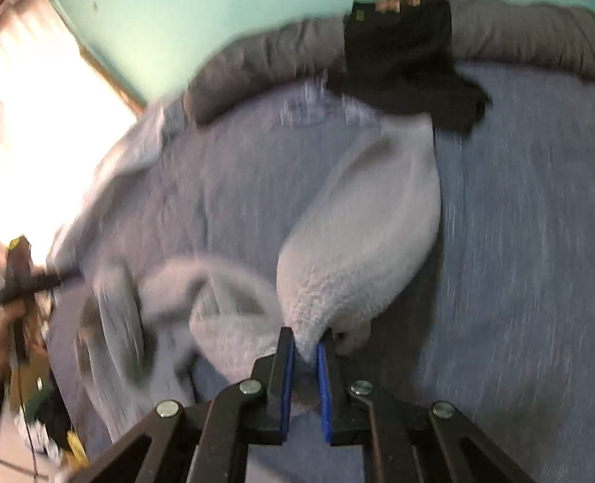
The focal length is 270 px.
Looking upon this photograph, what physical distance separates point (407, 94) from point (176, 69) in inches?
54.59

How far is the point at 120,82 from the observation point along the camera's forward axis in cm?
136.1

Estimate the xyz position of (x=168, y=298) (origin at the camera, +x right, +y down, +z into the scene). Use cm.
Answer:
(-17.1, 7.1, 31.7)

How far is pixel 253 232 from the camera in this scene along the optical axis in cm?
36.8

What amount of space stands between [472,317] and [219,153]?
25.50 inches

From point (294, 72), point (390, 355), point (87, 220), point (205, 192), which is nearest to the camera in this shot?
point (390, 355)

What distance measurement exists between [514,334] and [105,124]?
214.8 centimetres

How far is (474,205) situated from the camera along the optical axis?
0.780 feet

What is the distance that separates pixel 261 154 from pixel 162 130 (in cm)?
82.5

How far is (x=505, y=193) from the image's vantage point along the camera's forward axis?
226 mm

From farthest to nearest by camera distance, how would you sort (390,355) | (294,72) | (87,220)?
(87,220), (294,72), (390,355)

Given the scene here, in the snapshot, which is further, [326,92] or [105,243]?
[105,243]

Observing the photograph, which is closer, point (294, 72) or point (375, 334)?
point (375, 334)

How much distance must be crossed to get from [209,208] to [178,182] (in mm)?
274

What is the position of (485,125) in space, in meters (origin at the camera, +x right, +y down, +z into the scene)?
(0.277, -0.183, 0.298)

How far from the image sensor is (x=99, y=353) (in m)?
0.322

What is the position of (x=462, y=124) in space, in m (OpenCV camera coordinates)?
(0.237, -0.177, 0.308)

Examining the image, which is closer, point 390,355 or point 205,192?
point 390,355

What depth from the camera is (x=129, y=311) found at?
300 millimetres

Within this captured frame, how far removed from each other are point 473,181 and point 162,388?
449 mm

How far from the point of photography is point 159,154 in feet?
3.321

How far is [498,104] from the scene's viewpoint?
31.3cm

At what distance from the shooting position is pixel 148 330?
1.017ft
